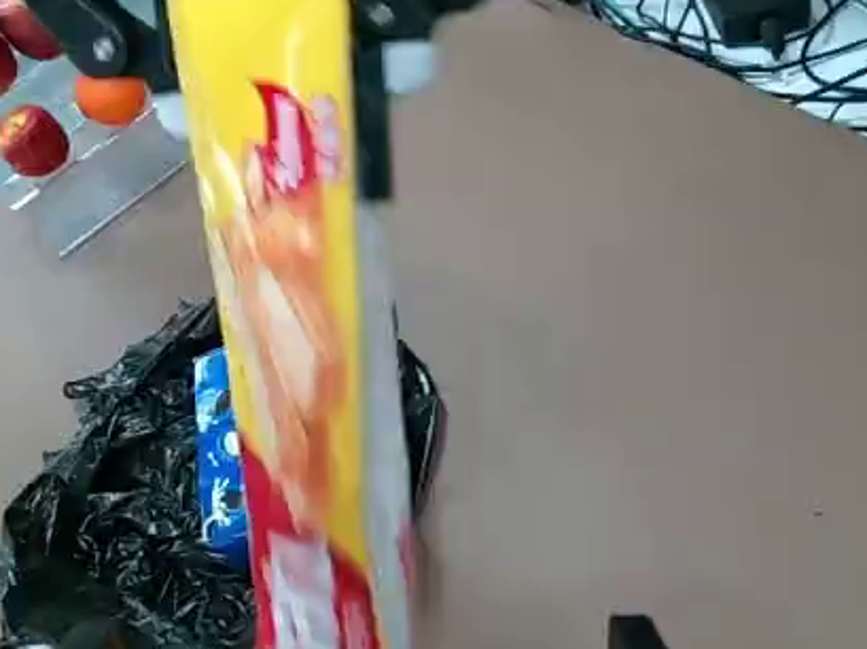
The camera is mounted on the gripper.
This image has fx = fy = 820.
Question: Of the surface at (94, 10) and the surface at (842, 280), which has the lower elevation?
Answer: the surface at (842, 280)

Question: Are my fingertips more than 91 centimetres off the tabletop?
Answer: no

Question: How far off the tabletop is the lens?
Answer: roughly 54.4 centimetres

